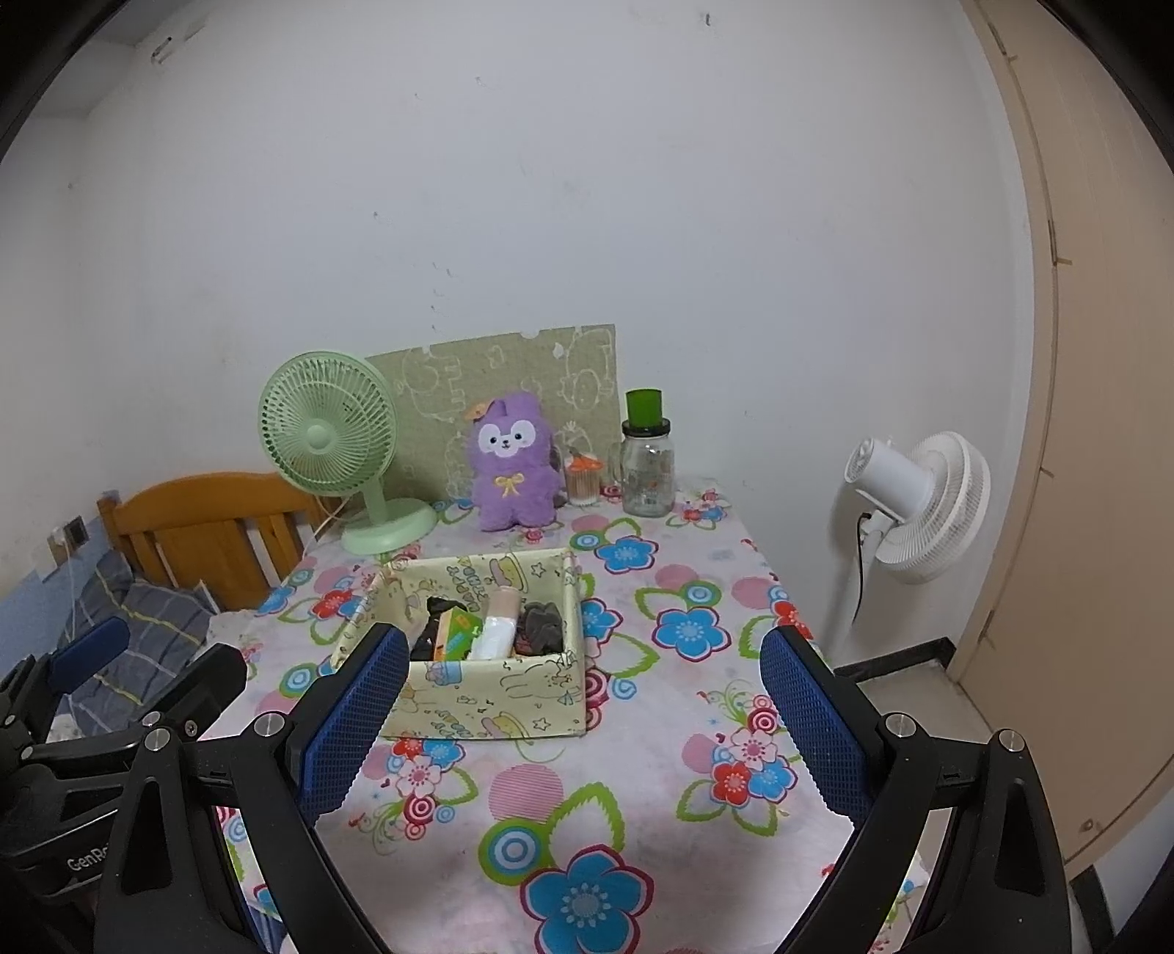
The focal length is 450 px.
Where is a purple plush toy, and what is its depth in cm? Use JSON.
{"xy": [510, 463], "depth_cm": 67.2}
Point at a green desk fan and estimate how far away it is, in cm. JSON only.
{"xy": [330, 448], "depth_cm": 53.7}
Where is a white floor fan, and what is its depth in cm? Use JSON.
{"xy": [917, 503], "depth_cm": 62.2}
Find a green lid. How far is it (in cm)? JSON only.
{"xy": [643, 407], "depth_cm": 62.4}
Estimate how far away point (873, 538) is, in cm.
69.4
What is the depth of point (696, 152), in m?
0.568
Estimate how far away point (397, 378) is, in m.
0.726
